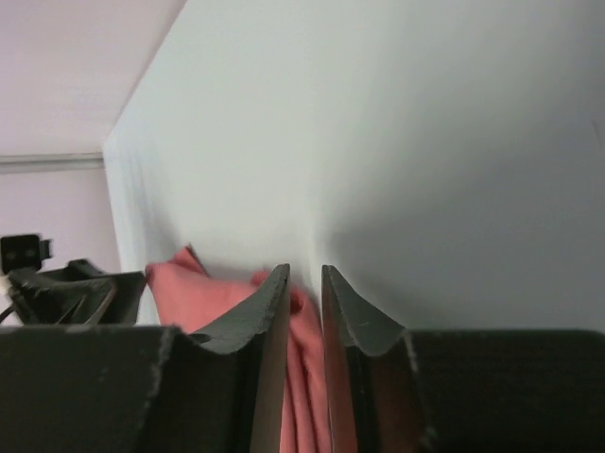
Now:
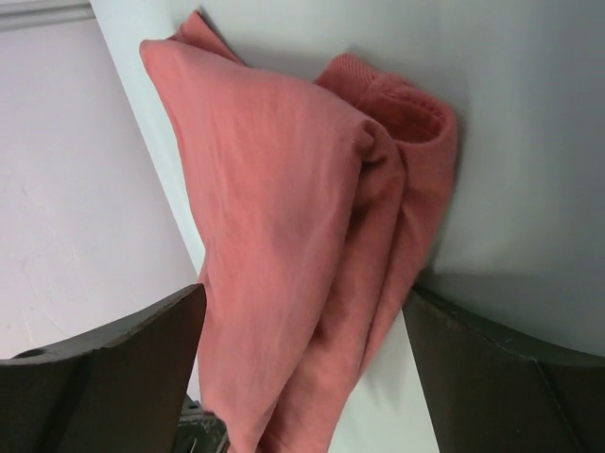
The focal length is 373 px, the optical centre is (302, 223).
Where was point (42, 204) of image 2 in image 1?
out of view
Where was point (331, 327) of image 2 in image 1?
out of view
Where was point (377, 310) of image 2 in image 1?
out of view
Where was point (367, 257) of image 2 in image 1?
out of view
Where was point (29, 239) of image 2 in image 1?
out of view
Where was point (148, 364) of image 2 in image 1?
on the gripper
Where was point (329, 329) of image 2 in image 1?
out of view
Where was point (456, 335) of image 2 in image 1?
on the gripper
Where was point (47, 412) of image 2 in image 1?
on the gripper
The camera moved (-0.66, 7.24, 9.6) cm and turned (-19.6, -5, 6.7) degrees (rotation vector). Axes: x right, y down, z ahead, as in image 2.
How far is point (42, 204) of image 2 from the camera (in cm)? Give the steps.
In image 1: out of view, so can't triangulate
Depth ≈ 68.6 cm
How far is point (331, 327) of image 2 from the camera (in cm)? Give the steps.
In image 1: out of view, so can't triangulate
Depth ≈ 14.9 cm
